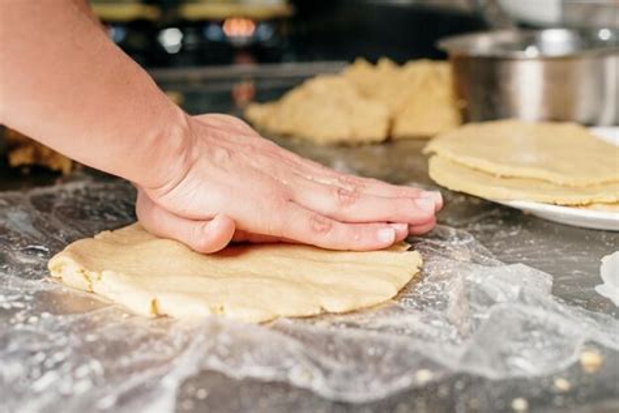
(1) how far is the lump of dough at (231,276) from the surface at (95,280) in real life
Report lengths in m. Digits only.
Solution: 0.076
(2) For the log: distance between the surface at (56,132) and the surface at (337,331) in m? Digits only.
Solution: 0.190
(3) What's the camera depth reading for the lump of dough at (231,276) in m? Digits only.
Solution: 0.758
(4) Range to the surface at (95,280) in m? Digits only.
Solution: 0.748
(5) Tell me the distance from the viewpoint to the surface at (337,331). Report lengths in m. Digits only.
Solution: 0.700
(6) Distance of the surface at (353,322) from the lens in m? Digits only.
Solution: 0.711
